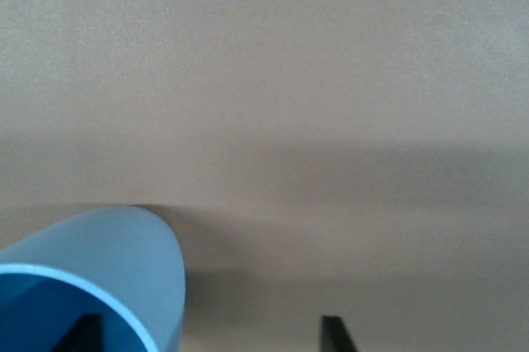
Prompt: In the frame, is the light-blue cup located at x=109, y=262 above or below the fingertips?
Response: above

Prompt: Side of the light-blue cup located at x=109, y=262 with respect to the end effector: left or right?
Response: left

